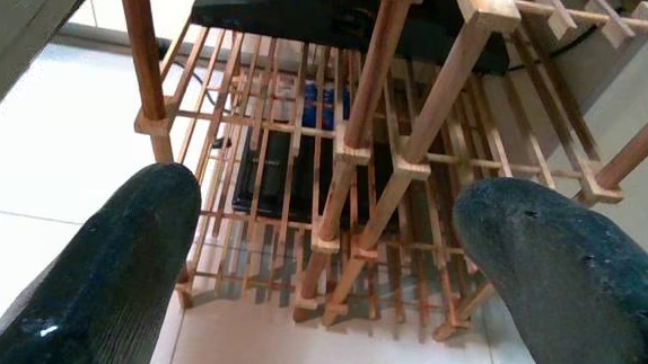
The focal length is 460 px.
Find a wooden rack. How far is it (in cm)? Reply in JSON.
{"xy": [371, 250], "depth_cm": 61.7}
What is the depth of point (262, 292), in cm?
82.0
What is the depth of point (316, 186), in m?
0.679
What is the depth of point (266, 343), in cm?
75.7
